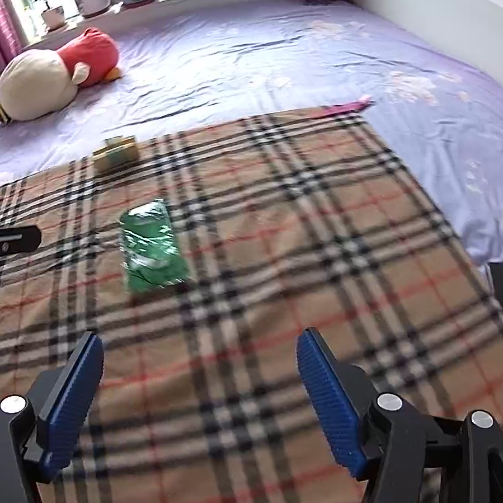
Would moving the green wrapper left or right bring it to the horizontal centre of the image?
right
Is the measured width of the green wrapper above 3 inches? Yes or no?
no
With respect to the snack packet near 117,151, what is the relative position of the green wrapper near 151,253 along the camera's left/right, up/down and forward/back axes?
right 2.0 inches, then down 4.1 inches, then back 3.5 inches
